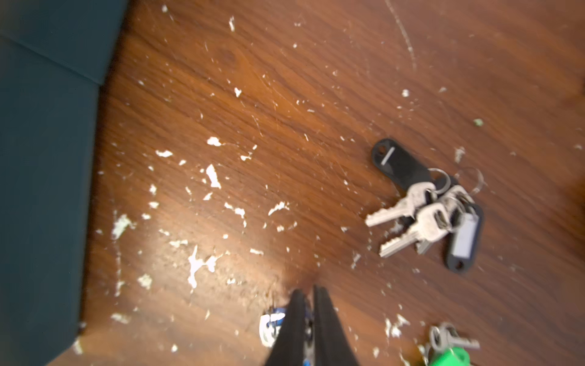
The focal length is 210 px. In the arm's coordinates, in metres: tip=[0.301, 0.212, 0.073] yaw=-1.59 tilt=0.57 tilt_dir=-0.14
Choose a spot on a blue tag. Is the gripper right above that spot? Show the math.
Blue tag: at (272, 322)
Where the gripper would land: (290, 267)
Gap right in the image ≈ -0.012 m
Gap up in the image ≈ -0.035 m
Image right, in the arm's axes = (cos(yaw), sin(yaw)) = (cos(-1.59), sin(-1.59)) = (-0.019, -1.000)
Image up, in the arm's axes = (-sin(yaw), cos(yaw)) = (1.000, -0.019)
Move = gap right · image right + gap up · image up = -0.012 · (-0.019, -1.000) + (-0.035) · (1.000, -0.019) = (-0.035, 0.013) m
Goal = tip + move = (0.301, 0.212) + (-0.035, 0.013) = (0.266, 0.225) m
Distance to move = √((-0.035)² + 0.013²) = 0.037 m
Lined up (within 0.02 m)? 0.037 ≥ 0.02, so no
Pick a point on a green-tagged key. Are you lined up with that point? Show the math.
Green-tagged key: at (450, 353)
Where the gripper would land: (290, 267)
Gap right in the image ≈ 0.115 m
Gap up in the image ≈ -0.057 m
Image right, in the arm's axes = (cos(yaw), sin(yaw)) = (cos(-1.59), sin(-1.59)) = (-0.019, -1.000)
Image up, in the arm's axes = (-sin(yaw), cos(yaw)) = (1.000, -0.019)
Move = gap right · image right + gap up · image up = 0.115 · (-0.019, -1.000) + (-0.057) · (1.000, -0.019) = (-0.059, -0.114) m
Goal = tip + move = (0.301, 0.212) + (-0.059, -0.114) = (0.242, 0.098) m
Distance to move = √((-0.059)² + (-0.114)²) = 0.128 m
Lined up (within 0.02 m)? 0.128 ≥ 0.02, so no
